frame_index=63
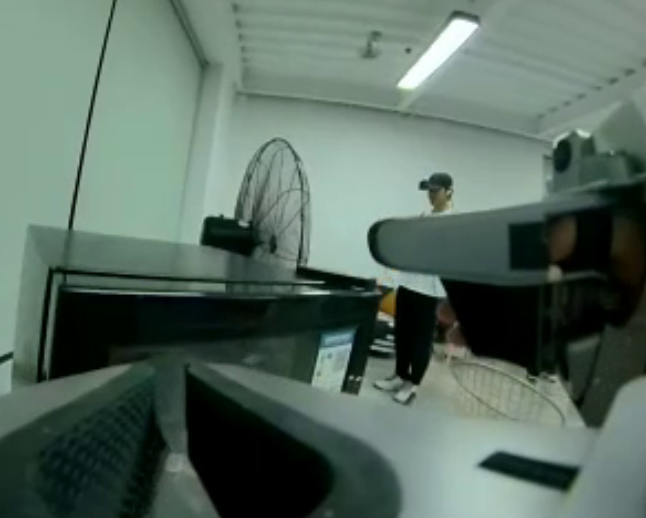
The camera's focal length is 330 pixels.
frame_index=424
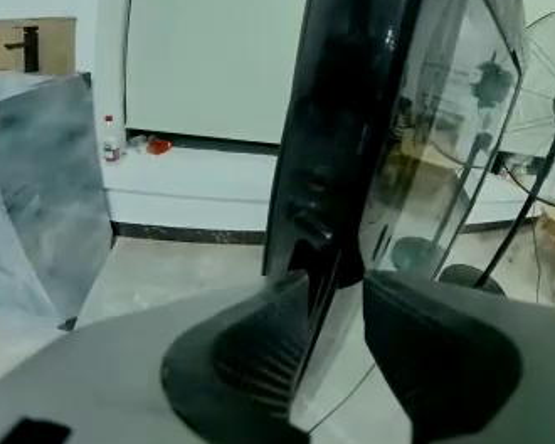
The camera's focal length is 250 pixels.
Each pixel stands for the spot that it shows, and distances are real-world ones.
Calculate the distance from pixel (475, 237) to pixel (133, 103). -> 223 cm.
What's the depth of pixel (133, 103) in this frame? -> 109 cm.
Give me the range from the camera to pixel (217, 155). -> 133 cm.
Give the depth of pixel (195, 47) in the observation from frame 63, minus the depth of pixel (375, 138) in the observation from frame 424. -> 233 cm.
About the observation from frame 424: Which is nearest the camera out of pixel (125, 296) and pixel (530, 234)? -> Pixel (125, 296).
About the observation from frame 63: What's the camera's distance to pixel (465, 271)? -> 14 cm.
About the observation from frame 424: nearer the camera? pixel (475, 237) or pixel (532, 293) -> Pixel (532, 293).
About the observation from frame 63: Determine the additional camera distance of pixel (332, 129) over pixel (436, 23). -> 156 cm.
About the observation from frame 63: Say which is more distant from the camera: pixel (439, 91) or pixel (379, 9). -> Pixel (439, 91).
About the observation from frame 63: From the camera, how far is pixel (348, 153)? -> 415 cm.
